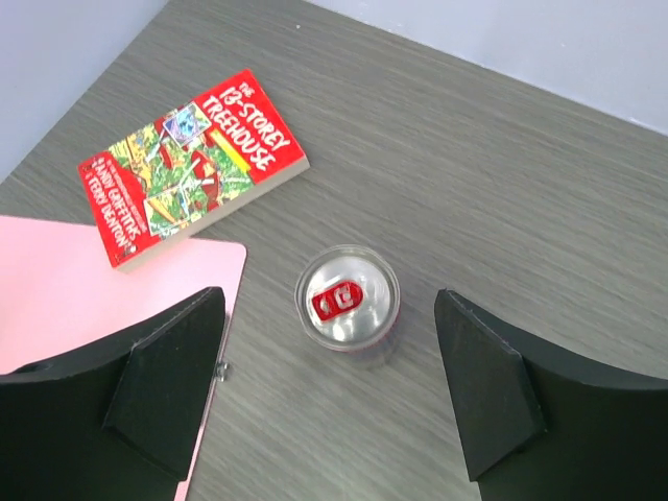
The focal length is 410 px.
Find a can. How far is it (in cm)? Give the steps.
Position in the image: (347, 292)
Edges: (296, 305), (399, 305)
Size in pixels = 399 - 296 = 103 px
Actual size: about 4.9 cm
Depth = focal length * actual size / size in pixels = 410 * 4.9 / 103 = 19.5 cm
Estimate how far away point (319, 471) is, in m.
0.293
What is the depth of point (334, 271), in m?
0.203
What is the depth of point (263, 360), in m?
0.325
